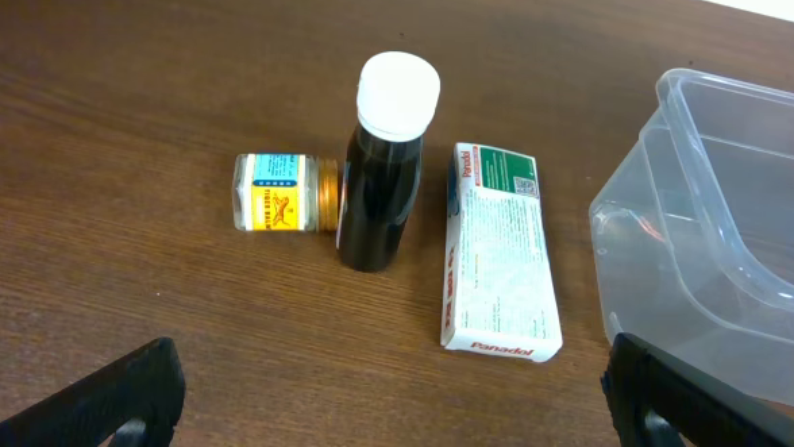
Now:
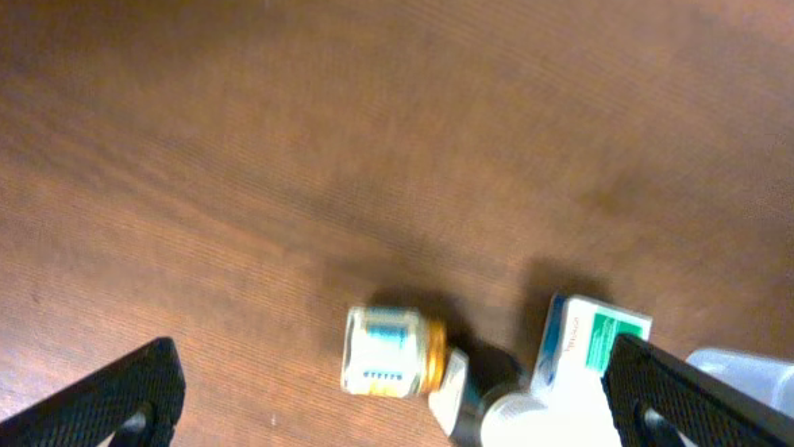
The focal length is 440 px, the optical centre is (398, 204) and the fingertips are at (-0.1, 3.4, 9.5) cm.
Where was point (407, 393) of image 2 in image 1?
[305, 229]
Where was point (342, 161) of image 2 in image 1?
[237, 91]
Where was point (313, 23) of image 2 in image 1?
[214, 18]
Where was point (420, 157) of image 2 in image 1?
[310, 88]
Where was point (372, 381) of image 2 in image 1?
[264, 190]
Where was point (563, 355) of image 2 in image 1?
[462, 180]
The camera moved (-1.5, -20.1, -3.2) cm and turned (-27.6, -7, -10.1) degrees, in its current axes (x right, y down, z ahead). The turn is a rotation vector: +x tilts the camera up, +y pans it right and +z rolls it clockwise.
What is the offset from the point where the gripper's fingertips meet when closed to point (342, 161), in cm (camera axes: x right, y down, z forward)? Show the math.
Same point in image 1: (237, 91)
Lens distortion: small
With the camera's turn undone = (237, 91) rotated by (27.6, 7, 10.1) degrees = (306, -213)
Disparity in y = -213 − 161 = -374 px
Pixels from centre = -213 − 204 = -417 px
Depth = (focal length × move down − pixels from centre × move ahead) / disparity = (440 × (-20.1) − (-417) × (-3.2)) / (-374) = (-8844 − 1334.4) / (-374) = -10178.4 / (-374) = 27.2 cm
Right of the camera = (x − centre x) × depth / focal length = (342 − 398) × 27.2 / 440 = -3.5 cm
Down from the camera = (y − centre y) × depth / focal length = (161 − 204) × 27.2 / 440 = -2.7 cm
Offset = (right, down, depth) − fingertips = (-3.5, -2.7, 27.2) − (-0.1, 3.4, 9.5) = (-3.4, -6.1, 17.7) cm
Between the fingers? no
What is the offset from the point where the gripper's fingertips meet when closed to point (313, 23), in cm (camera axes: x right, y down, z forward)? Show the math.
Same point in image 1: (214, 18)
Lens distortion: small
With the camera's turn undone = (214, 18) rotated by (27.6, 7, 10.1) degrees = (279, -352)
Disparity in y = -352 − 23 = -375 px
Pixels from centre = -352 − 204 = -556 px
Depth = (focal length × move down − pixels from centre × move ahead) / disparity = (440 × (-20.1) − (-556) × (-3.2)) / (-375) = (-8844 − 1779.2) / (-375) = -10623.2 / (-375) = 28.3 cm
Right of the camera = (x − centre x) × depth / focal length = (313 − 398) × 28.3 / 440 = -5.5 cm
Down from the camera = (y − centre y) × depth / focal length = (23 − 204) × 28.3 / 440 = -11.6 cm
Offset = (right, down, depth) − fingertips = (-5.5, -11.6, 28.3) − (-0.1, 3.4, 9.5) = (-5.4, -15.0, 18.8) cm
Between the fingers? no
